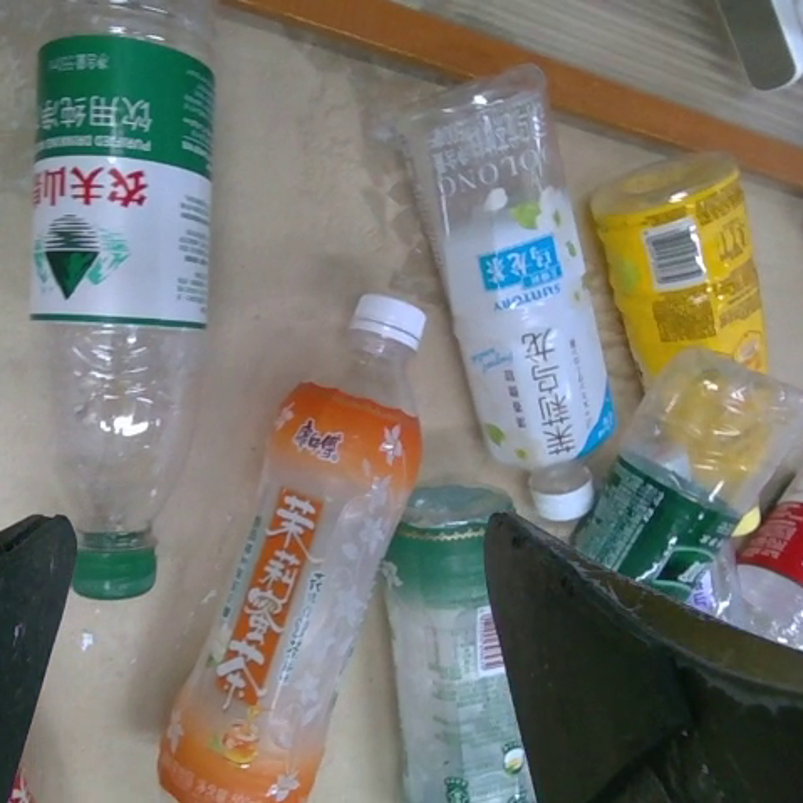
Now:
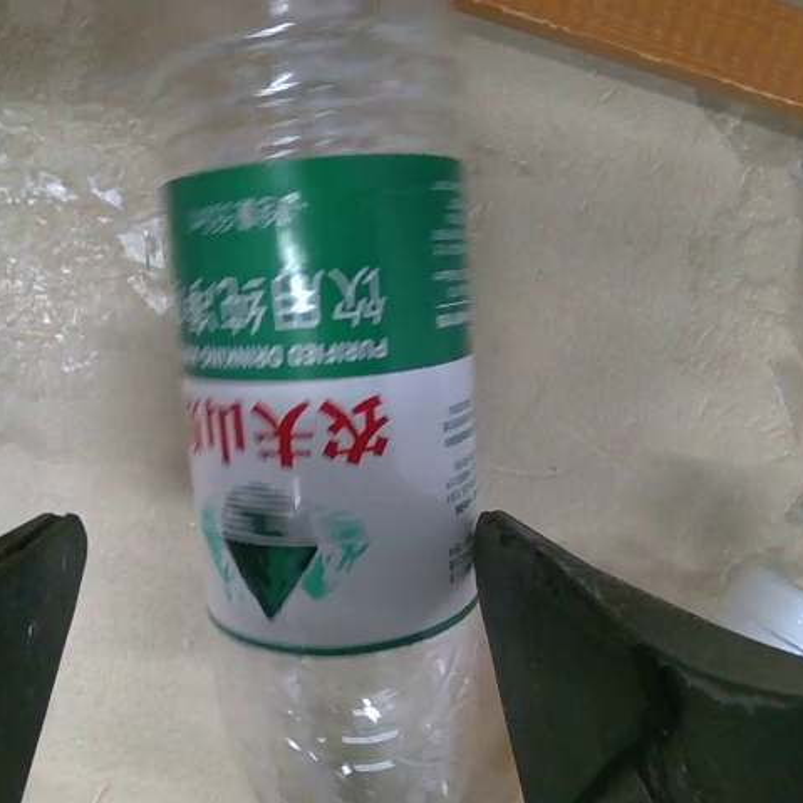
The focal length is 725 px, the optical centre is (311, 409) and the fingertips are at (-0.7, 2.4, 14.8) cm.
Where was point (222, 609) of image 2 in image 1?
[37, 303]
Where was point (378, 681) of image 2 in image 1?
[128, 344]
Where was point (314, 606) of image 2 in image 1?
[93, 289]
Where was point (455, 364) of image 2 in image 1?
[190, 173]
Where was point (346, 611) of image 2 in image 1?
[111, 294]
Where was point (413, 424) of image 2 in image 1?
[161, 193]
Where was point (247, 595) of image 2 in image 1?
[54, 287]
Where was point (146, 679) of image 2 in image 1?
out of view
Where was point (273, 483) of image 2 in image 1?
[78, 214]
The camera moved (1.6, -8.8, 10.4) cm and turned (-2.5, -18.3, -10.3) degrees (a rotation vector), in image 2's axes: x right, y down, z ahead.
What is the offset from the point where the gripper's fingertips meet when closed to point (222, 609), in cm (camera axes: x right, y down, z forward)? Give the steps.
In image 1: (37, 303)
Lens distortion: small
Corrected for the turn = (37, 303) rotated by (2.5, 18.3, 10.3) degrees = (303, 253)
Disparity in y = 253 - 609 = -356 px
Pixels from centre = 253 - 409 = -156 px
Depth = (focal length · move down - pixels from centre · move ahead) / disparity = (725 · (-8.8) - (-156) · 10.4) / (-356) = (-6380 - (-1622.4)) / (-356) = -4757.6 / (-356) = 13.4 cm
Right of the camera = (x - centre x) · depth / focal length = (222 - 311) · 13.4 / 725 = -1.6 cm
Down from the camera = (y - centre y) · depth / focal length = (609 - 409) · 13.4 / 725 = 3.7 cm
Offset = (right, down, depth) - fingertips = (-1.6, 3.7, 13.4) - (-0.7, 2.4, 14.8) = (-0.9, 1.3, -1.4) cm
Between the fingers? yes
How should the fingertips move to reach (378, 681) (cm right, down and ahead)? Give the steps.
In image 1: (128, 344)
Lens distortion: small
Corrected for the turn = (128, 344) rotated by (2.5, 18.3, 10.3) degrees = (379, 303)
Disparity in y = 303 - 681 = -378 px
Pixels from centre = 303 - 409 = -106 px
Depth = (focal length · move down - pixels from centre · move ahead) / disparity = (725 · (-8.8) - (-106) · 10.4) / (-378) = (-6380 - (-1102.4)) / (-378) = -5277.6 / (-378) = 14.0 cm
Right of the camera = (x - centre x) · depth / focal length = (378 - 311) · 14.0 / 725 = 1.3 cm
Down from the camera = (y - centre y) · depth / focal length = (681 - 409) · 14.0 / 725 = 5.3 cm
Offset = (right, down, depth) - fingertips = (1.3, 5.3, 14.0) - (-0.7, 2.4, 14.8) = (2.0, 2.9, -0.8) cm
Between the fingers? maybe
